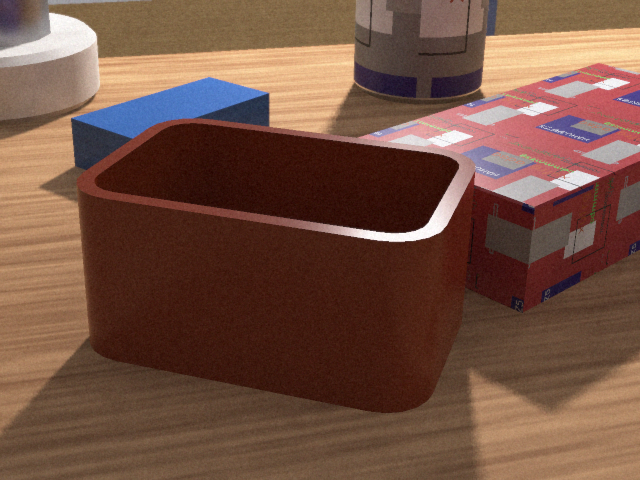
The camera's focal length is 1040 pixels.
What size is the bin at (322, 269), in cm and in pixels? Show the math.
Physical span ≈ 12.3 cm
Opposite edges: (81, 239), (464, 287)
Span in pixels = √((464 − 81)² + (287 − 239)²) = 386 px
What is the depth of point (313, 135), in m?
0.358
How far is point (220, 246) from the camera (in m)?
0.299
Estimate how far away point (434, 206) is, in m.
0.352
